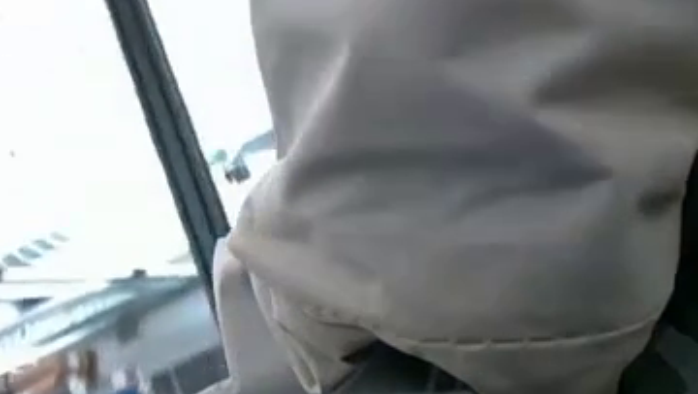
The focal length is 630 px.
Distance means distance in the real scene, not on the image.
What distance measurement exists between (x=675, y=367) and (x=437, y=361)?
0.02 m

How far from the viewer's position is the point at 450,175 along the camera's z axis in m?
0.07

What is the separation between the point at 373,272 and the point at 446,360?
0.045ft

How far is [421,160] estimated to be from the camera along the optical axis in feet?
0.23

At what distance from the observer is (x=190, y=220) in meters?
0.68

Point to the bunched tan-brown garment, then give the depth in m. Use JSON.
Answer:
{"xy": [477, 332], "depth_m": 0.067}

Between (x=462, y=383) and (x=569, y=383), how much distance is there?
1.2 centimetres

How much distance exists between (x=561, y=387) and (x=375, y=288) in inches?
0.91

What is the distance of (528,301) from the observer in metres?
0.07

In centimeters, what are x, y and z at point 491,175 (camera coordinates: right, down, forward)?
(1.6, -0.2, 6.8)

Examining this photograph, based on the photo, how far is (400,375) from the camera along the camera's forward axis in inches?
2.51

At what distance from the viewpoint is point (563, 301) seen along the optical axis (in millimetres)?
65

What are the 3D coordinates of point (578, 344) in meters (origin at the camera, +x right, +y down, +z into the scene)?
(0.024, 0.016, 0.065)

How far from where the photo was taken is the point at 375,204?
0.07 m

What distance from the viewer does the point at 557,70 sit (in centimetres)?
6.7
